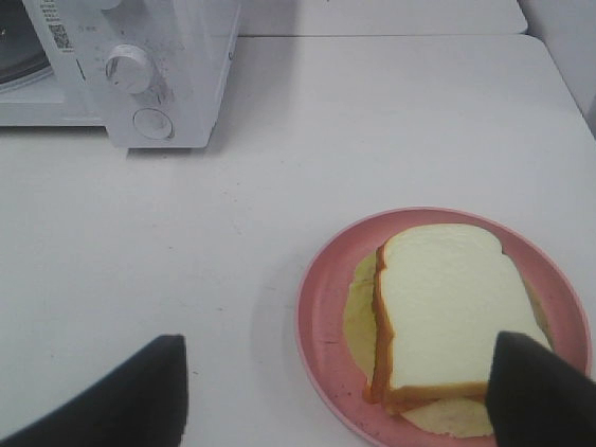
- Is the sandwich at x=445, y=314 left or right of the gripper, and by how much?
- Right: 76 millimetres
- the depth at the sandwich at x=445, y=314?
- Around 355 millimetres
